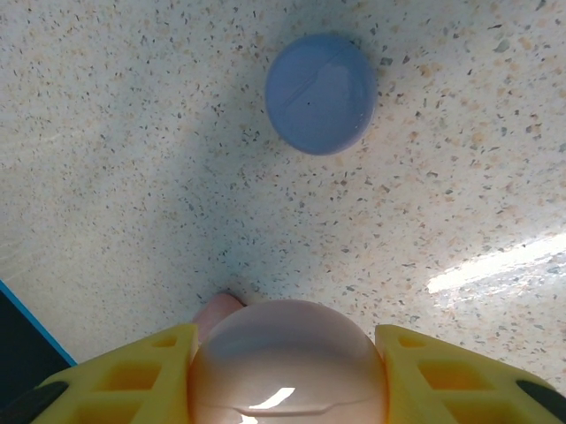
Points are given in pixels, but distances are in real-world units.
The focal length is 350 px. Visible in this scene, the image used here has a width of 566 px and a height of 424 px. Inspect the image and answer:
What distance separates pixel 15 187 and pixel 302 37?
1.171 feet

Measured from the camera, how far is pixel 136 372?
0.07 m

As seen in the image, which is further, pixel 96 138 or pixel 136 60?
pixel 96 138

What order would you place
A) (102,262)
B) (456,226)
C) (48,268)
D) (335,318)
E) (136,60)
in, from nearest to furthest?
(335,318) < (456,226) < (136,60) < (102,262) < (48,268)

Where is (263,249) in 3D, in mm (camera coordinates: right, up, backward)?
(-14, -22, -223)

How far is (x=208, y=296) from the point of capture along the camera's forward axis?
0.908 ft

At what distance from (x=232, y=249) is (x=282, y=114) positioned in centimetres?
11.5

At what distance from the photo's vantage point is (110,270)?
0.34 m

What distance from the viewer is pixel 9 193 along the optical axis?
0.36 meters

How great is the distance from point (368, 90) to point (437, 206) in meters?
0.06

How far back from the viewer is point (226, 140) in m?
0.20

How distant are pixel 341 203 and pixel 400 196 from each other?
0.03 m

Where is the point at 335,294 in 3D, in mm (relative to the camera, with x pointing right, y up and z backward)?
(31, -48, -211)

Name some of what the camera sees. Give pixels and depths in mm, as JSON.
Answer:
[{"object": "pale pink charging case", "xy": [287, 362], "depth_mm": 74}]

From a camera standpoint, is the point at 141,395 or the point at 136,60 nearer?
the point at 141,395

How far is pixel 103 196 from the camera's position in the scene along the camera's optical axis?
28.1 cm

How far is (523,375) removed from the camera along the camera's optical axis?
0.210 ft

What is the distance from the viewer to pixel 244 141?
19.1cm
